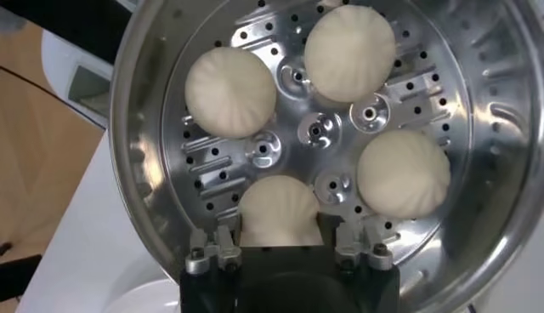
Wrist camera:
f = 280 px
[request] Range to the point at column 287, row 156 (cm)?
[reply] 24.6 centimetres
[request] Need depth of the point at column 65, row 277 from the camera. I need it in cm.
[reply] 40.9 centimetres
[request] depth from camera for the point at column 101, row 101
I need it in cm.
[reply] 100.1 centimetres
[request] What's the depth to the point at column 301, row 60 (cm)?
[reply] 24.6 centimetres
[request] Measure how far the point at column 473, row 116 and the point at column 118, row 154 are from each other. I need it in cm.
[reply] 26.6 centimetres
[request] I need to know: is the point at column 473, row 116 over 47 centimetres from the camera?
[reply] nope
